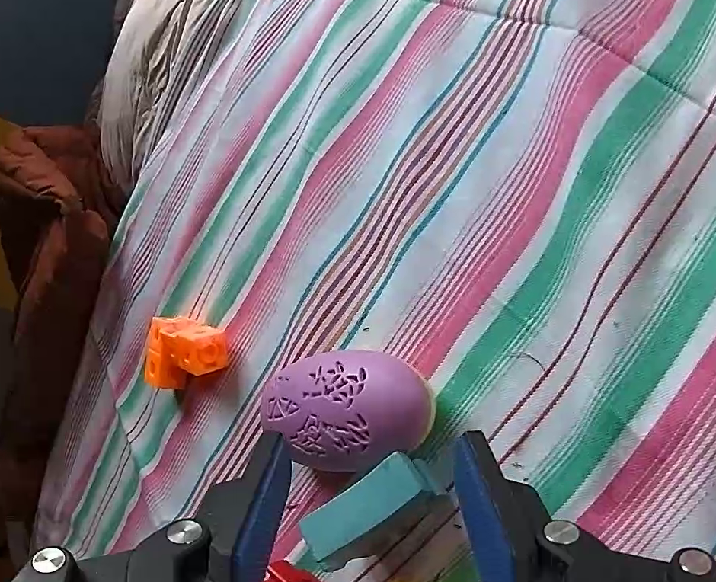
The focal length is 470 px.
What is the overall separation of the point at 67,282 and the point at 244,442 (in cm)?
23.4

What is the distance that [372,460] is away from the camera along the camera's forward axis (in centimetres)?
14.4

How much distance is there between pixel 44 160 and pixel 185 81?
161mm

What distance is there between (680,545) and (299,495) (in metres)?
0.150

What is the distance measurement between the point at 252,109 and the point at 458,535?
0.262m

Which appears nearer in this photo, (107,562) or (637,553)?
(107,562)

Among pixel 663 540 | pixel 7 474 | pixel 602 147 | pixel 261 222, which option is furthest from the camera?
pixel 7 474

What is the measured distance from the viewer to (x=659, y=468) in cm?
10.2

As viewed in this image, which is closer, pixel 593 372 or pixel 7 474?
pixel 593 372

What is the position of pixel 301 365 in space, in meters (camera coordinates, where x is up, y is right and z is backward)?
(-0.027, -0.021, -0.171)

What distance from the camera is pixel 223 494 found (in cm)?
9.0

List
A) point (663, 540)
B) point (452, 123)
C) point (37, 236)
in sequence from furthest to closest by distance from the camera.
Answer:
point (37, 236) > point (452, 123) > point (663, 540)

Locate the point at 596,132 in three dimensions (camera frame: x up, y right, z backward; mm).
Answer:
(54, 78, -135)

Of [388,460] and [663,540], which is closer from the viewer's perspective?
[663,540]

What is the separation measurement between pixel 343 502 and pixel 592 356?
0.288 feet

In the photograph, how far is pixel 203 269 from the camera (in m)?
0.271

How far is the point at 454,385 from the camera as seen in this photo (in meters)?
0.154

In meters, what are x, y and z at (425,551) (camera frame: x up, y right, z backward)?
(-0.090, 0.023, -0.143)

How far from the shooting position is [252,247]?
0.245 metres

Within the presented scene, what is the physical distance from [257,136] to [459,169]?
5.74 inches

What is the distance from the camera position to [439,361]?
0.160m

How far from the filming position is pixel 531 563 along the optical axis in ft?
0.223

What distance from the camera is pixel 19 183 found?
14.13 inches
